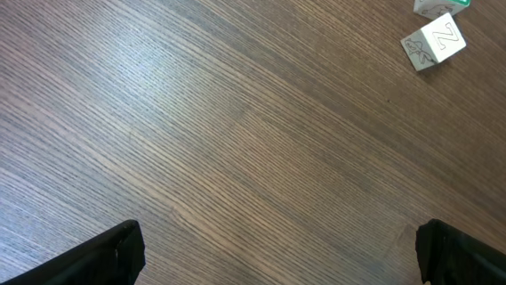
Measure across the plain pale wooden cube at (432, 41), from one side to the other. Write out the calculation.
True size ≈ 3.0 cm
Opposite edges: (424, 27), (443, 60)
Size in pixels = √((443 − 424)² + (60 − 27)²) = 38 px
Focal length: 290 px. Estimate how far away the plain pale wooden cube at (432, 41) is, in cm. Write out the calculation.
Depth = focal length × true size / size in pixels = 290 × 3.0 / 38 = 22.9 cm
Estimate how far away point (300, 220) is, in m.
0.229
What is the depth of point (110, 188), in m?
0.205
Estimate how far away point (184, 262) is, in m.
0.212
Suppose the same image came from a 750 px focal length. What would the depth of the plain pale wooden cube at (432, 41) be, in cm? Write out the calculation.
Depth = focal length × true size / size in pixels = 750 × 3.0 / 38 = 59.2 cm
